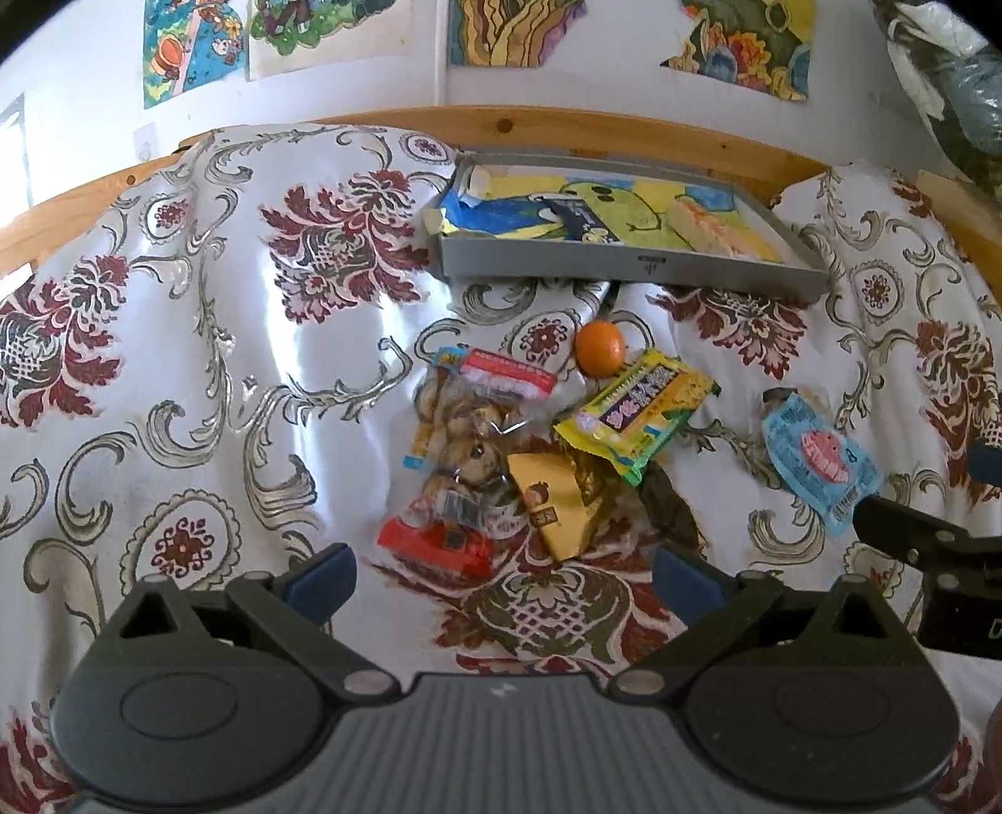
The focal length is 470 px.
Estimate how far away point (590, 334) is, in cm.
28.6
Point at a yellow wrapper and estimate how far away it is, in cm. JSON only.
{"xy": [639, 414], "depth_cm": 26.1}
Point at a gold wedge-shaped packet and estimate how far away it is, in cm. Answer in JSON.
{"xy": [555, 504], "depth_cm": 23.6}
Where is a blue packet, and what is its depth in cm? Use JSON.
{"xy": [821, 461], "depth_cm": 24.2}
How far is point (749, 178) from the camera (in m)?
0.484
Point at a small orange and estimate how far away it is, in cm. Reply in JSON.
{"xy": [600, 348], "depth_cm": 28.4}
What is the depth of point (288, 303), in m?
0.297
